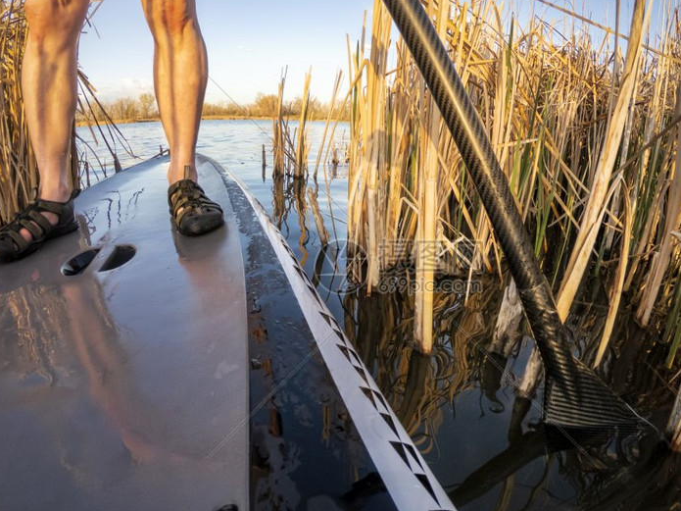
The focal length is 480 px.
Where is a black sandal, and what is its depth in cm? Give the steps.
Pixel: (193, 209)
Edges: (171, 184), (213, 229)
Span in pixels = sqrt((213 - 171)^2 + (229 - 184)^2) = 62 px
Actual span ≈ 16.0 cm
Depth = focal length * actual span / span in pixels = 480 * 16.0 / 62 = 123.9 cm
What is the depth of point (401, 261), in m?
1.541
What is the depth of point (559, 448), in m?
1.087
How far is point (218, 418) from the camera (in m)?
0.869
